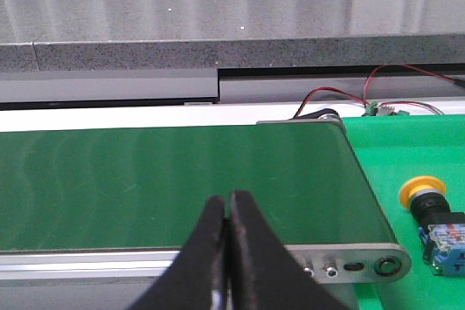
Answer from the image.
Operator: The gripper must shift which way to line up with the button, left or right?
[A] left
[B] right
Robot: [B] right
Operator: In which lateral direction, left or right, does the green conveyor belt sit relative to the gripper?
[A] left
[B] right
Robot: [A] left
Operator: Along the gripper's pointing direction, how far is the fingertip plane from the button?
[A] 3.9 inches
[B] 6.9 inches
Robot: [B] 6.9 inches
